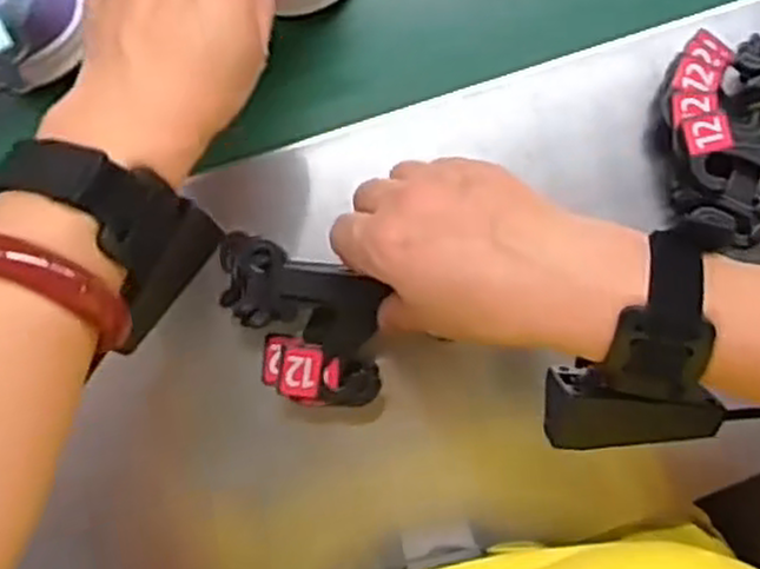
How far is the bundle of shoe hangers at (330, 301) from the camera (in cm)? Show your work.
Edges: (228, 234), (373, 400)
Real size ≈ 10.7 cm
Size in the image = sqrt((373 - 228)^2 + (400 - 234)^2) = 220 px
Focal length ≈ 880 px
Distance from the camera = focal length * real size / size in the image = 880 * 10.7 / 220 = 42.8 cm
